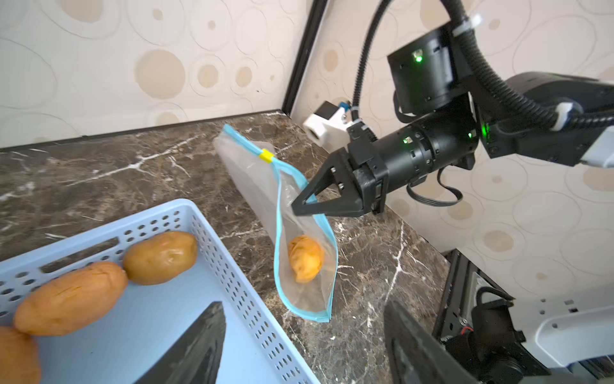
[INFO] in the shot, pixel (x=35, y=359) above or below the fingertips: below
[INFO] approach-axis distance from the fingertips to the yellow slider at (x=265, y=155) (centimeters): 17.6
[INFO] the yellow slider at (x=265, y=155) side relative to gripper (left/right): left
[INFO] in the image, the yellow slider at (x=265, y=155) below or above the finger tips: above
